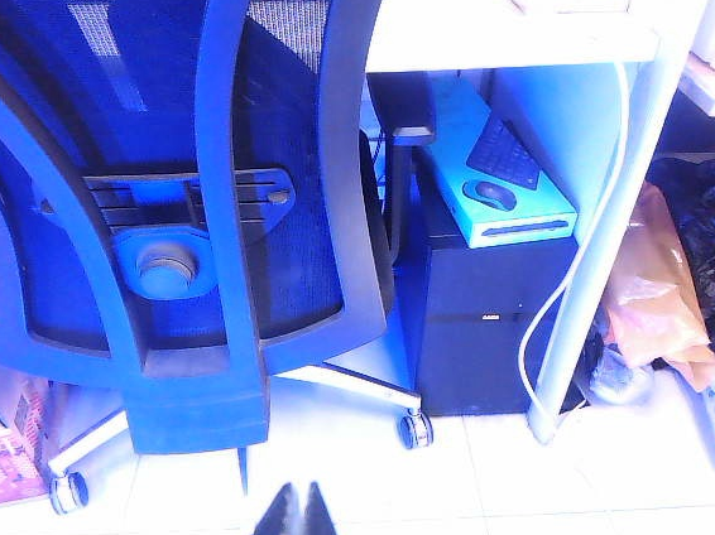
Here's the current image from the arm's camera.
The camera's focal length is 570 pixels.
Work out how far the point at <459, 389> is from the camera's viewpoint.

Estimated at 1088 millimetres.

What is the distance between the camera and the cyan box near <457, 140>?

About 1005 millimetres from the camera.

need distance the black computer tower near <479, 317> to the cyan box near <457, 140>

Roughly 311 millimetres.

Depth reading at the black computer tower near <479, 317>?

Depth: 947 millimetres.

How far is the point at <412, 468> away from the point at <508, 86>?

roughly 741 millimetres

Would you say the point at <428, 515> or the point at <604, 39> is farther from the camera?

Farther: the point at <428, 515>

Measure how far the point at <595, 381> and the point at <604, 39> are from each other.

That's roughly 719 millimetres.

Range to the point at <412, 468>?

Looks like 1081 millimetres.

